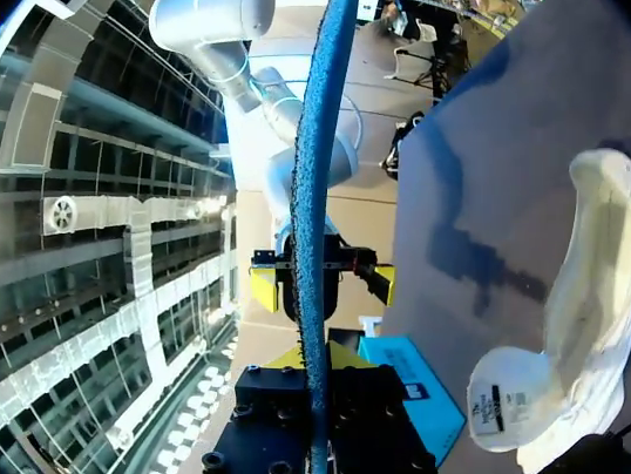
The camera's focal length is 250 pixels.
I'd like the distance from the camera to point (520,195). -> Point (520,195) sits about 0.26 m away.
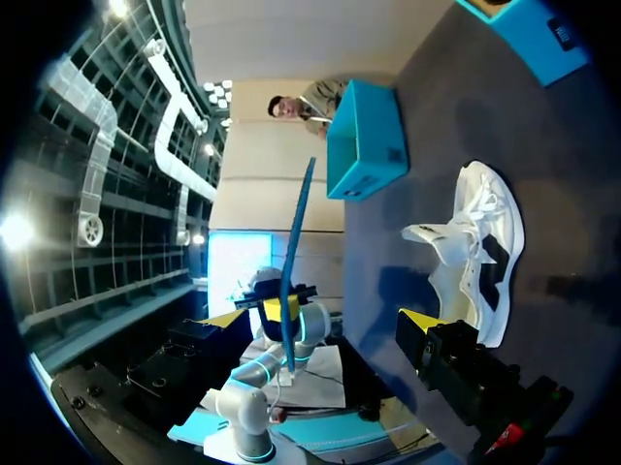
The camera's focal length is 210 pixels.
I'd like the distance from the camera to point (324,74). -> Point (324,74) sits about 1.18 m away.
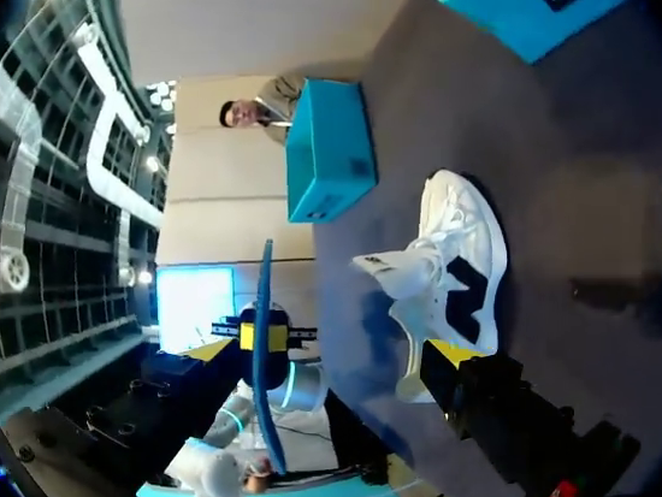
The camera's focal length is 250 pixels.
I'd like the distance from the camera to point (134,224). -> Point (134,224) sits about 4.80 m away.
